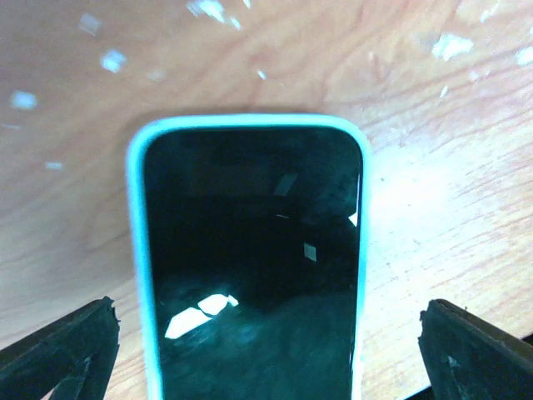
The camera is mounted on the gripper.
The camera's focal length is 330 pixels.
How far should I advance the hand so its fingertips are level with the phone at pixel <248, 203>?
0.027 meters
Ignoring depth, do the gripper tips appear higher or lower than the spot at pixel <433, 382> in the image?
higher
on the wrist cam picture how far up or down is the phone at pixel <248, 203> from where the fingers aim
0.025 meters up
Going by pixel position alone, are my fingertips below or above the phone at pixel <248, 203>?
below
